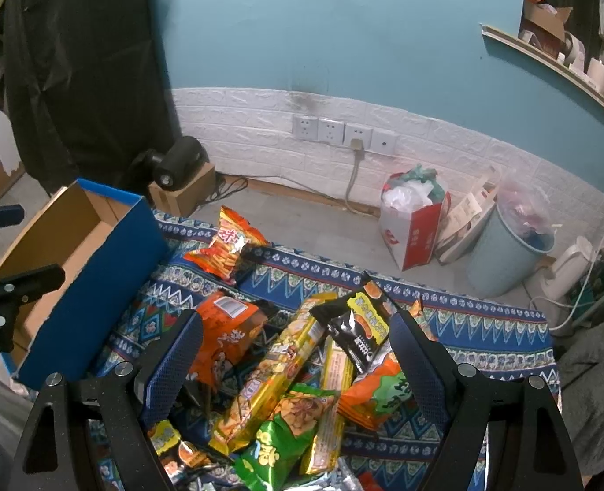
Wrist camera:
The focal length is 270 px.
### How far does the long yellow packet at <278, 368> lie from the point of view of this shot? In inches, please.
It's 10.4 in away.

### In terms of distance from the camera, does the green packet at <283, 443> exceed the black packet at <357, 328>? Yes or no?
No

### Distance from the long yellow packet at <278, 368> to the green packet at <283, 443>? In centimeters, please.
The distance is about 8.2 cm.

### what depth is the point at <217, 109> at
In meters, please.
Roughly 0.869 m.

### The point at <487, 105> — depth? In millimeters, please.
The point at <487, 105> sits about 558 mm away.

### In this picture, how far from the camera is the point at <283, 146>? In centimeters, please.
Roughly 91.2 cm.

